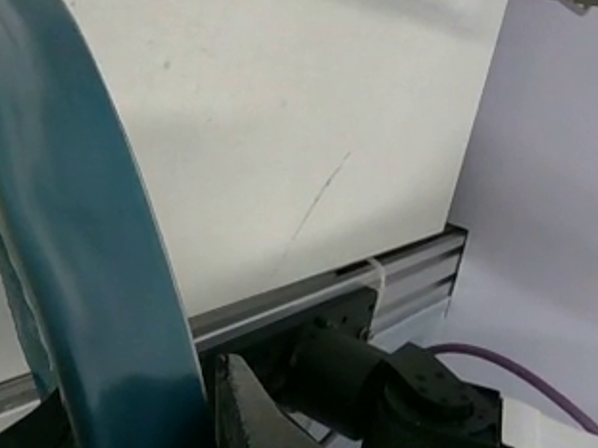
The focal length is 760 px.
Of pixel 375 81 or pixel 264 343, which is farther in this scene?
pixel 375 81

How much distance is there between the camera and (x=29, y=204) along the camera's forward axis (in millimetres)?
103

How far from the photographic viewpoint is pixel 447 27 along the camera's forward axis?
1.857 ft

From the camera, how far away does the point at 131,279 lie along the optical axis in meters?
0.114

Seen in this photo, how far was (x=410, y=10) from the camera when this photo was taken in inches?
20.16

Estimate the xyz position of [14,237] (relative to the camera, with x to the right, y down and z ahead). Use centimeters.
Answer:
(-4.0, 0.2, 10.1)

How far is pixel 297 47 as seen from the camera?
41.7 centimetres

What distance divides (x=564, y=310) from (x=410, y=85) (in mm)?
291

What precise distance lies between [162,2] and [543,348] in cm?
54.0

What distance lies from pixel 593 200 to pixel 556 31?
14.8cm

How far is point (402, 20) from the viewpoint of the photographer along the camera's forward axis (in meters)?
0.506

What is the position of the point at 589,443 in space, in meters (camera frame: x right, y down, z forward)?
(0.163, 0.125, 0.441)

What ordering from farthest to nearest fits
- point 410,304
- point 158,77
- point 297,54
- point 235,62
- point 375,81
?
point 410,304
point 375,81
point 297,54
point 235,62
point 158,77

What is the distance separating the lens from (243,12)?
1.207 ft

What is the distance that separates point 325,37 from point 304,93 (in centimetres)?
3.3

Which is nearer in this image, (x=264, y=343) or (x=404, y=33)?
(x=264, y=343)

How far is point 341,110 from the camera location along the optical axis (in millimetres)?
477
